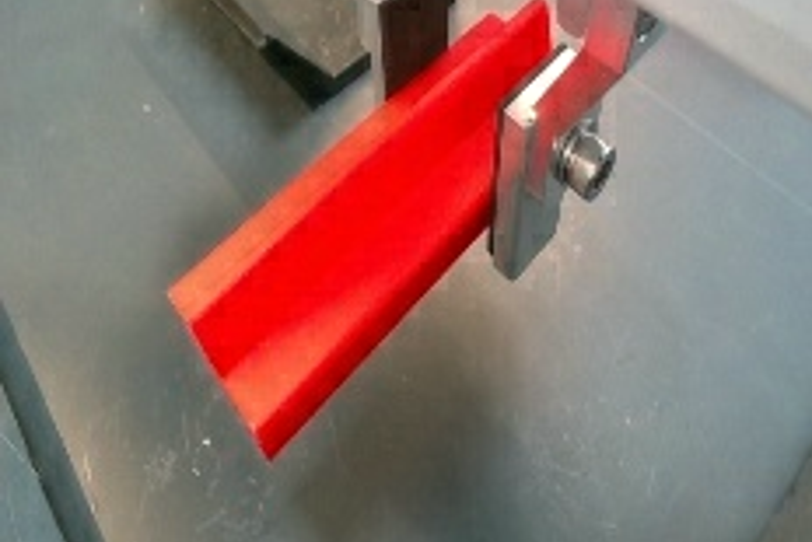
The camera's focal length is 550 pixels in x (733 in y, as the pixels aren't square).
Input: distance camera the red board at 299,295
In inches, please.
Output: Roughly 5.0 inches
Input: distance camera the small screw at 582,162
In inches, please.
Output: Roughly 4.7 inches
Input: In the real world, how long is the red board at 299,295 in inches?
Output: Roughly 4.4 inches
